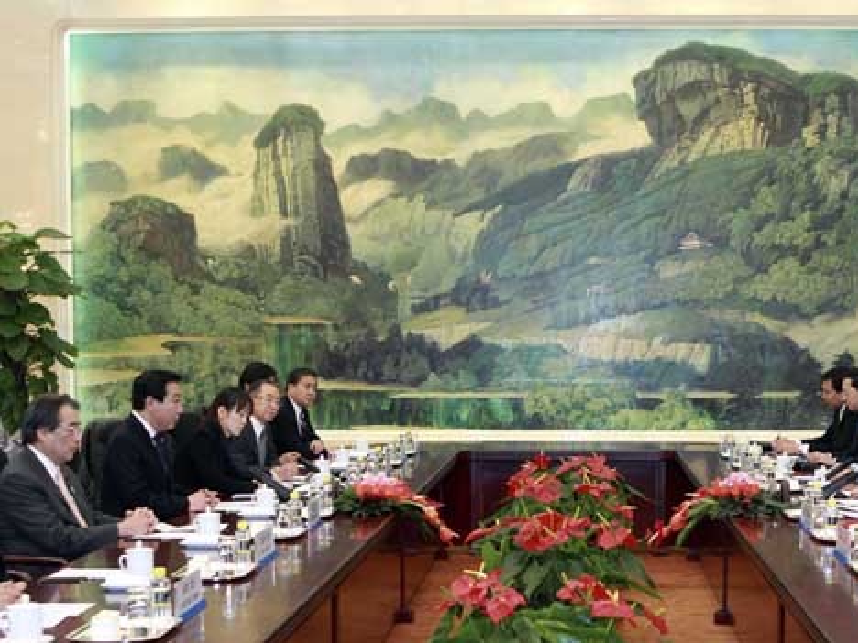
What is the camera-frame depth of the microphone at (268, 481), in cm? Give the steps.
Edges: (247, 465), (289, 499)
Real size parallel to the image plane ≈ 23.6 cm
Size in pixels = √((289 - 247)² + (499 - 465)²) = 54 px
Focal length ≈ 1340 px
Distance = focal length · real size / size in pixels = 1340 · 23.6 / 54 = 585.6 cm
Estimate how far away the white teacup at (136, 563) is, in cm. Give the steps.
Edges: (137, 543), (137, 577)
Real size parallel to the image plane ≈ 8.8 cm
Size in pixels = 577 - 543 = 34 px
Distance = focal length · real size / size in pixels = 1340 · 8.8 / 34 = 346.8 cm
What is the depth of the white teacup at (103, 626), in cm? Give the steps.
Edges: (85, 625), (120, 625)
Real size parallel to the image plane ≈ 7.7 cm
Size in pixels = 120 - 85 = 35 px
Distance = focal length · real size / size in pixels = 1340 · 7.7 / 35 = 294.8 cm
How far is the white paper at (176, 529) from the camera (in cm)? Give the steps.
Edges: (154, 528), (193, 530)
Real size parallel to the image plane ≈ 13.4 cm
Size in pixels = √((193 - 154)² + (530 - 528)²) = 39 px
Distance = focal length · real size / size in pixels = 1340 · 13.4 / 39 = 460.4 cm
